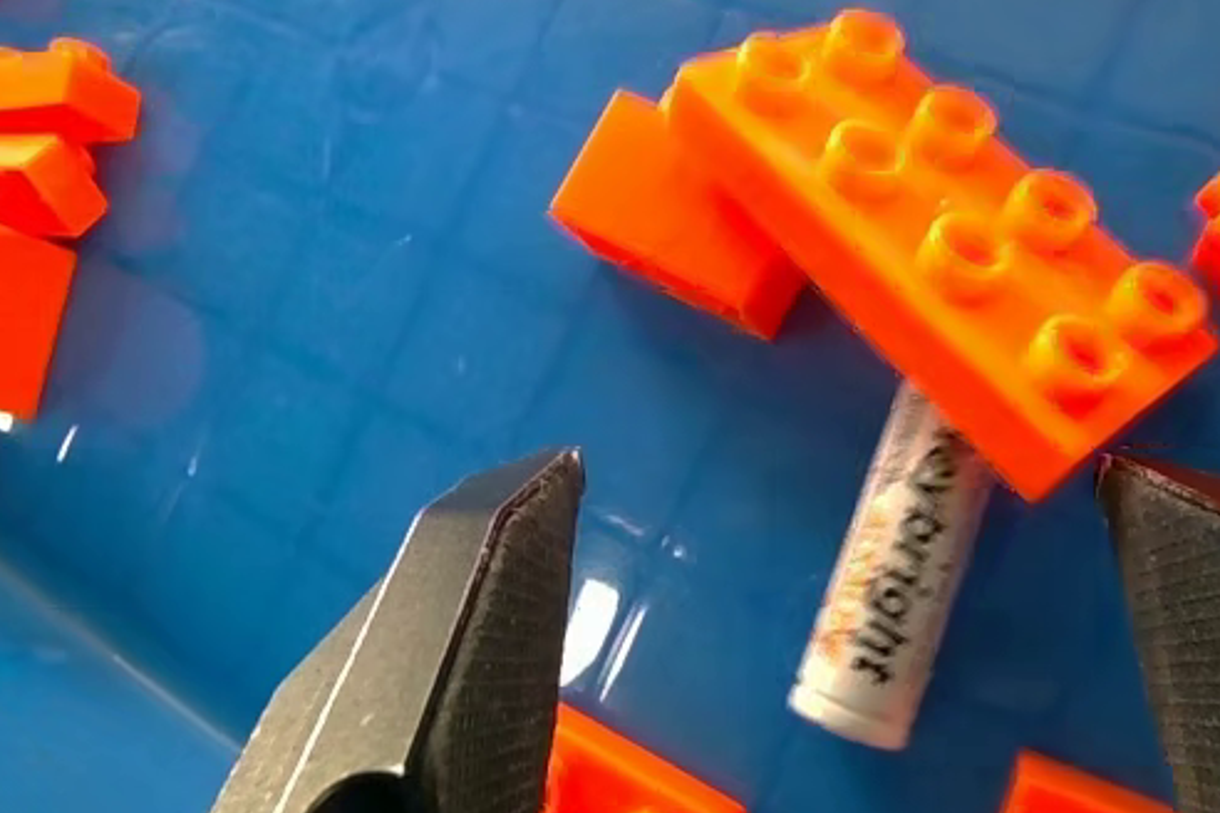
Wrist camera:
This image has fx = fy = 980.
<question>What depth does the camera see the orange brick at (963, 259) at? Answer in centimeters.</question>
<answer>Approx. 10.0 centimeters</answer>
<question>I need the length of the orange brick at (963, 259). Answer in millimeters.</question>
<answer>Approx. 61 millimeters</answer>
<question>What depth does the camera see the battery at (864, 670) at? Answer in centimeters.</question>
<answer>Approx. 11.1 centimeters</answer>
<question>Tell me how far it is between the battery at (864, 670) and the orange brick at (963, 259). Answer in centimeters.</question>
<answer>Approx. 4.7 centimeters</answer>
